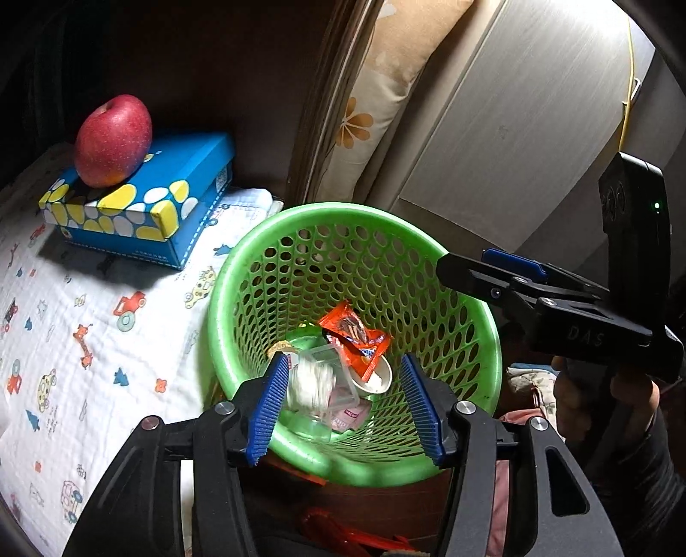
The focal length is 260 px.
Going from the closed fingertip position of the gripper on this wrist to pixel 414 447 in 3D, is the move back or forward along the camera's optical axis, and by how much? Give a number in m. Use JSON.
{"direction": "forward", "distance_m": 0.066}

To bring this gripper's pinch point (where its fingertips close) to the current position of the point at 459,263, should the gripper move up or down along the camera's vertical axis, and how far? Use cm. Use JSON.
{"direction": "up", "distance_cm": 5.0}

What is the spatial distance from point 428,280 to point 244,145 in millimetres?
282

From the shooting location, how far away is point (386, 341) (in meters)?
0.38

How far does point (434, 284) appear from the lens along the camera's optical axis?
1.005 ft

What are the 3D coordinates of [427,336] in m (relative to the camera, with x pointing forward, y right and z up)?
(0.329, 0.111, -0.059)

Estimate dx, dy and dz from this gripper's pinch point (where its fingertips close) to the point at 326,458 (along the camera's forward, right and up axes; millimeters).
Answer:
(9, -9, -68)

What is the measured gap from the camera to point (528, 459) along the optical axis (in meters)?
0.05

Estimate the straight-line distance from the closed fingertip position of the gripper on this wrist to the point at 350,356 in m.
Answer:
0.21

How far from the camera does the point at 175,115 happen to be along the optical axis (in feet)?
0.75

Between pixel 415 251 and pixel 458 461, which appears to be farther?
pixel 415 251

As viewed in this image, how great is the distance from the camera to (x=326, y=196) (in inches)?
27.59

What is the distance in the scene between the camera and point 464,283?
129 mm

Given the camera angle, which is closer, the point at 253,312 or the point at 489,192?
the point at 253,312

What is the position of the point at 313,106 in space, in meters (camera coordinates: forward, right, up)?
(0.239, -0.032, 0.206)

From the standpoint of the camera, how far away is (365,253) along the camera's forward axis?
326 millimetres

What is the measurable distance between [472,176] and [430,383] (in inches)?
20.92

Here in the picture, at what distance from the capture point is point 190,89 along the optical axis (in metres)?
0.20

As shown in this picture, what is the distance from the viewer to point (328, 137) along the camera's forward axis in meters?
0.58

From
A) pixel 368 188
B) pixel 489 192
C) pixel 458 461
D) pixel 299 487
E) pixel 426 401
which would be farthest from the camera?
pixel 368 188

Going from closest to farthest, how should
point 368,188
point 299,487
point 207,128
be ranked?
point 207,128 → point 299,487 → point 368,188

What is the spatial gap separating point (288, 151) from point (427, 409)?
0.30 meters

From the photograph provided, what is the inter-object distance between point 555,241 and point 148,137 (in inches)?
32.32

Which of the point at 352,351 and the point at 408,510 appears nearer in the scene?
the point at 352,351

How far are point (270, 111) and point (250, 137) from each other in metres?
0.04

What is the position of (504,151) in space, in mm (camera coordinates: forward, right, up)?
(406, 329, 284)

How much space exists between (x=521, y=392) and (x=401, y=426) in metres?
0.54
